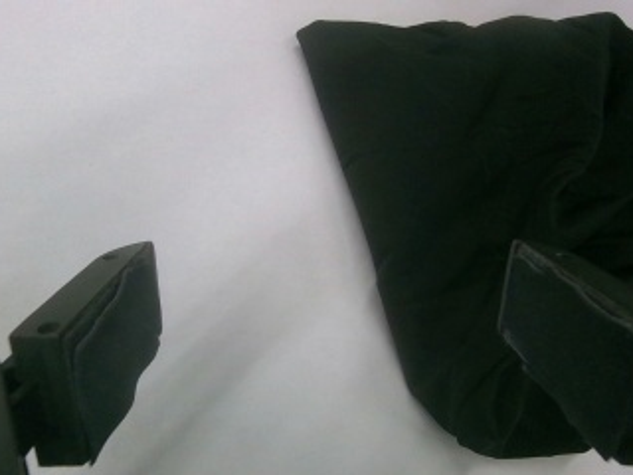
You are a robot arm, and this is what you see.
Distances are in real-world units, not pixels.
The point at (388, 319) from the point at (66, 103), distance?

6.4 inches

The point at (622, 335) from the point at (171, 329), distance?

4.9 inches

The point at (446, 44) from the point at (173, 276), distance?

6.8 inches

Depth estimate for the point at (66, 103), please.

6.9 inches

How far does the point at (171, 329) lie from the point of view of this shot?

5.7 inches

From this vantage point, how far off is the point at (273, 194)?

7.2 inches

What's the depth of the point at (446, 44) in this frame?

8.6 inches

Between the point at (173, 276) and the point at (622, 335), which is nearer the lens?

the point at (622, 335)

